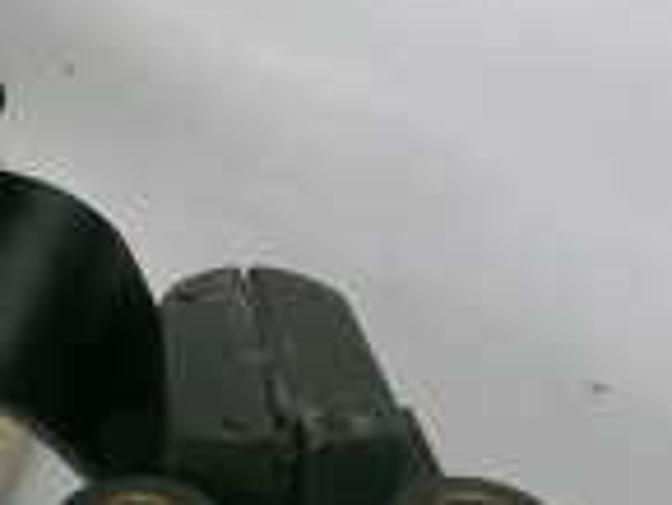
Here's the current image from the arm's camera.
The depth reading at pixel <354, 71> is 7.3 inches.
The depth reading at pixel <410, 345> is 6.2 inches.
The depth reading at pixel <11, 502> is 5.6 inches.
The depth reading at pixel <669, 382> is 6.0 inches.
